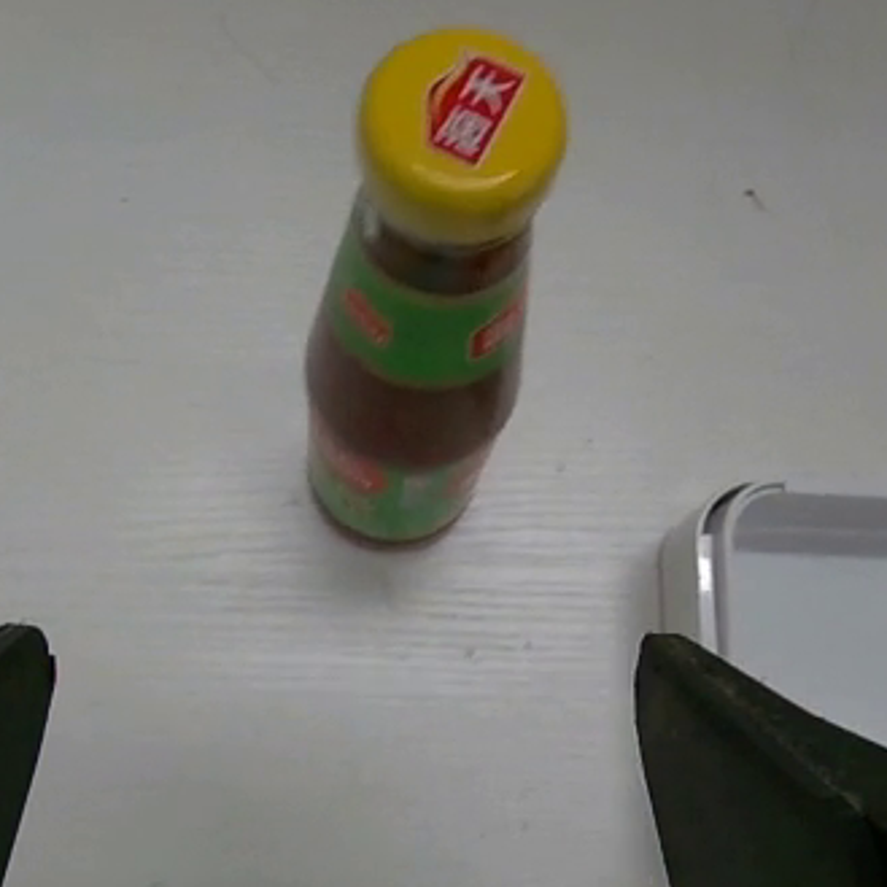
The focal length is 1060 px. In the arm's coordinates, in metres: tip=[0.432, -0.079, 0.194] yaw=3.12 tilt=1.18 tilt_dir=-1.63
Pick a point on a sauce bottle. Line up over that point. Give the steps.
Sauce bottle: pixel (462, 119)
Going straight down, the gripper lands at: (311, 762)
Error right in the picture ≈ 0.017 m
Error up in the picture ≈ 0.080 m
Picture right, in the arm's axes = (cos(yaw), sin(yaw)) = (cos(3.12), sin(3.12)) = (-1.000, 0.022)
Picture up, in the arm's axes = (-sin(yaw), cos(yaw)) = (-0.022, -1.000)
Move = error right × picture right + error up × picture up = 0.017 × (-1.000, 0.022) + 0.080 × (-0.022, -1.000) = (-0.019, -0.080) m
Goal = tip + move = (0.432, -0.079) + (-0.019, -0.080) = (0.413, -0.159) m
Distance to move = √((-0.019)² + (-0.080)²) = 0.082 m
Already lined up (within 0.02 m)? 0.082 ≥ 0.02, so no
